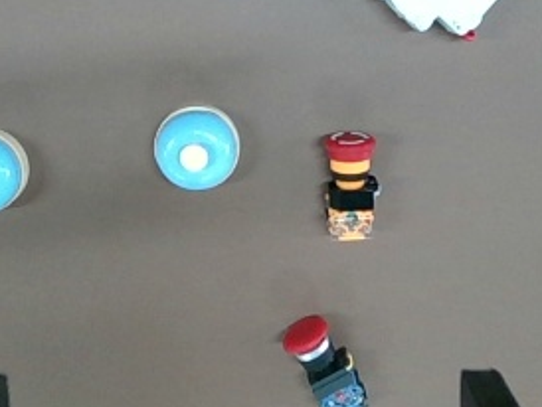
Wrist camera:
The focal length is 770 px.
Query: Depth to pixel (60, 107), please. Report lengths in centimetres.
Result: 57 centimetres
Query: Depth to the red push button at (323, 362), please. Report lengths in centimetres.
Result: 61 centimetres
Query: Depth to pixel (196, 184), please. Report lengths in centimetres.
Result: 56 centimetres
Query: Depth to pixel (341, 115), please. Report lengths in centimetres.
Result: 58 centimetres
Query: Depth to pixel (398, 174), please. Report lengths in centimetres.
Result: 59 centimetres
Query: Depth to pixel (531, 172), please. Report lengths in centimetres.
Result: 59 centimetres
